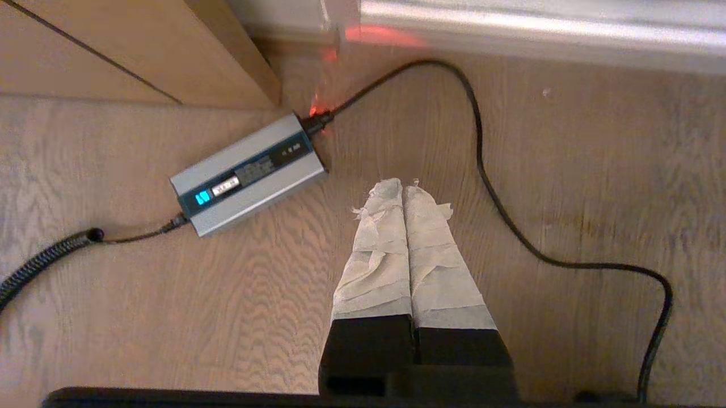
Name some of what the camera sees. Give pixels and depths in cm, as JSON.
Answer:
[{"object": "power brick", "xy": [248, 173], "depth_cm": 54.9}]

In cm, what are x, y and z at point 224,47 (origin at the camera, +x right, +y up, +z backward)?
(-14.1, 16.5, -37.5)

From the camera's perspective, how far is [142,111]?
0.607 m

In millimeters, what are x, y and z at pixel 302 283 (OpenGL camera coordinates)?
(-98, -121, -595)

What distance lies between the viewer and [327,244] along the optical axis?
0.595 meters

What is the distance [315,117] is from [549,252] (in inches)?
16.85

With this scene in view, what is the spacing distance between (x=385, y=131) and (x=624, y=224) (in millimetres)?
411

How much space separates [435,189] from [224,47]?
36.2cm

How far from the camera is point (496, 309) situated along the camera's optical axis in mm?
583

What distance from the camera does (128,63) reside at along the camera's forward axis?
42.7cm

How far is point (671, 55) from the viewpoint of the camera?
0.550m

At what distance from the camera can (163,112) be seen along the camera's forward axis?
1.987 ft

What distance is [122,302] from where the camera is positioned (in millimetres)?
603

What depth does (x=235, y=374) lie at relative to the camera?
59.5 centimetres

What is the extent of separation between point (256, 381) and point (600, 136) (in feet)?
2.242
